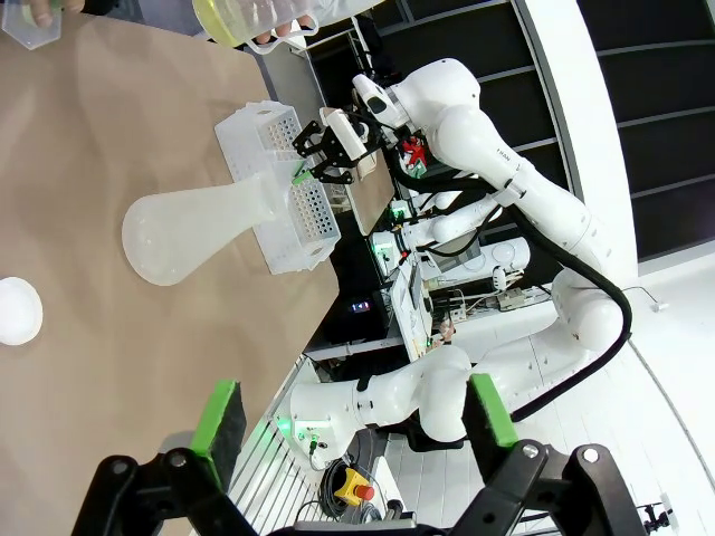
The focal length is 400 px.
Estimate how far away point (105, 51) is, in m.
0.376
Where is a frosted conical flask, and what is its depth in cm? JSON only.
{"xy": [174, 229], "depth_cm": 40.6}
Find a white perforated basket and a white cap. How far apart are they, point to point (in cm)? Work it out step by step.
White perforated basket: pixel (251, 134), depth ≈ 58.1 cm
White cap: pixel (20, 306), depth ≈ 23.9 cm
Offset across the image ≈ 26.2 cm
Depth offset = 58.1 − 23.9 = 34.2 cm
Distance = √(offset across the image² + depth offset²) = √(26.2² + 34.2²) = 43.1 cm
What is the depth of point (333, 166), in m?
0.675
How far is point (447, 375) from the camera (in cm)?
74.7
